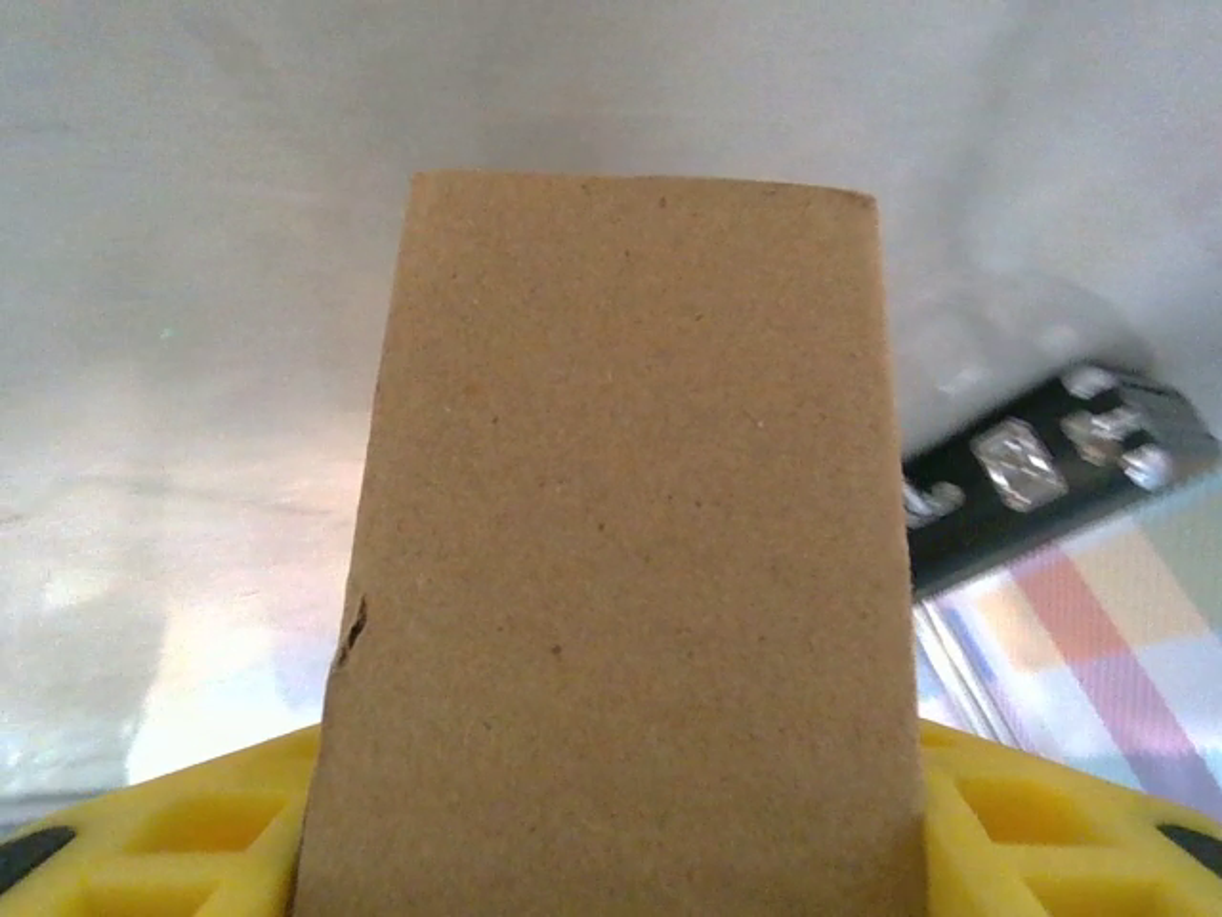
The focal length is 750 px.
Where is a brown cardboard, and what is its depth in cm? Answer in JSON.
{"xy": [621, 688], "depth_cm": 6.2}
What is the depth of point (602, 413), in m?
0.069
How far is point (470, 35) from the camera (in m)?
0.092
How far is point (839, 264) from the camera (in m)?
0.073
